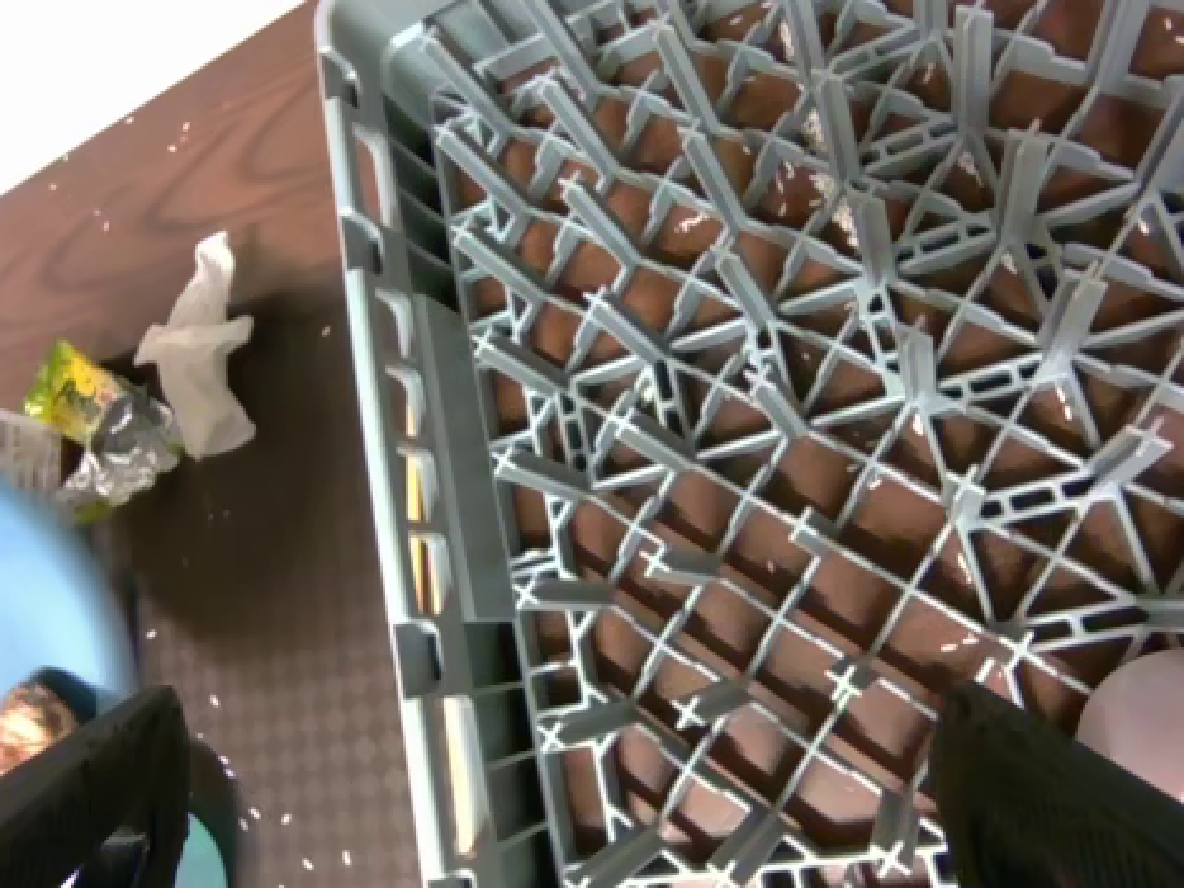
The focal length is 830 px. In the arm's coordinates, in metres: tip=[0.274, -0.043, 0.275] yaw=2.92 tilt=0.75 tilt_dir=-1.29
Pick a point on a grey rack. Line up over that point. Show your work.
Grey rack: at (1182, 237)
Going straight down, the gripper lands at: (840, 668)
Error right in the image ≈ 0.138 m
Error up in the image ≈ 0.165 m
Image right, in the arm's axes = (cos(yaw), sin(yaw)) = (cos(2.92), sin(2.92)) = (-0.976, 0.220)
Image up, in the arm's axes = (-sin(yaw), cos(yaw)) = (-0.220, -0.976)
Move = error right × image right + error up × image up = 0.138 × (-0.976, 0.220) + 0.165 × (-0.220, -0.976) = (-0.171, -0.131) m
New position = tip + move = (0.274, -0.043) + (-0.171, -0.131) = (0.103, -0.174) m
Distance to move = √((-0.171)² + (-0.131)²) = 0.215 m
Lined up before the move (within 0.02 m)? 0.215 ≥ 0.02, so no
